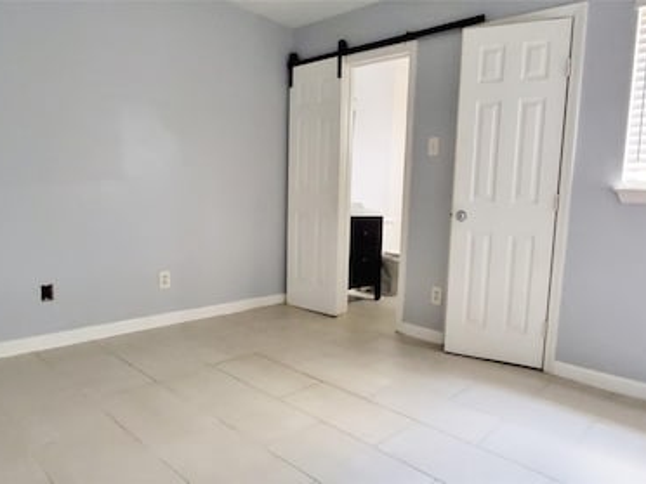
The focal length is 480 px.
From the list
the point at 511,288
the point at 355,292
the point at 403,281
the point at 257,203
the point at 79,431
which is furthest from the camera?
the point at 355,292

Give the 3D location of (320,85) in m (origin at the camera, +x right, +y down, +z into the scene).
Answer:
(-0.01, -1.17, 3.62)

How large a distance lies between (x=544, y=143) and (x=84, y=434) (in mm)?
2513

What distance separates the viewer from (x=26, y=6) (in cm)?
270

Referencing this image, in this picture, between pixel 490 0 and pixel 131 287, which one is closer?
pixel 490 0

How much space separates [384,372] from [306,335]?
77 cm

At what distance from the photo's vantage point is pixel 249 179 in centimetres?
376

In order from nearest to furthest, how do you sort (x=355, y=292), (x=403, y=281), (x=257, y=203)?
1. (x=403, y=281)
2. (x=257, y=203)
3. (x=355, y=292)

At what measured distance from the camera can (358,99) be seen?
5083mm

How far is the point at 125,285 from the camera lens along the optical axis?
10.8ft

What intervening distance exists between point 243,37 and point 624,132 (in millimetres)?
2626

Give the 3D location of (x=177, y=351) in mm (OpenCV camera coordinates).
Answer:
(-845, 648, 2945)

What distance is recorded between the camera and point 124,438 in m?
1.96

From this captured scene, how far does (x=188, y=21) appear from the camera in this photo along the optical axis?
3.30 m

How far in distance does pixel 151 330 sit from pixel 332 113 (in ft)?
6.46

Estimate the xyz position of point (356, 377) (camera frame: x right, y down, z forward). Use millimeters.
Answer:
(186, 713, 2531)

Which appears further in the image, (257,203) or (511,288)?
(257,203)

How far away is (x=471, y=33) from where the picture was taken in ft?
8.69

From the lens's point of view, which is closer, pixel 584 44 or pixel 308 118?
pixel 584 44

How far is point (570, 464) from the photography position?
1.72 meters

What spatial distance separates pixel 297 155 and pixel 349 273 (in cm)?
114

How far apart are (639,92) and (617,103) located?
10 centimetres

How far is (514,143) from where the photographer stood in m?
2.56
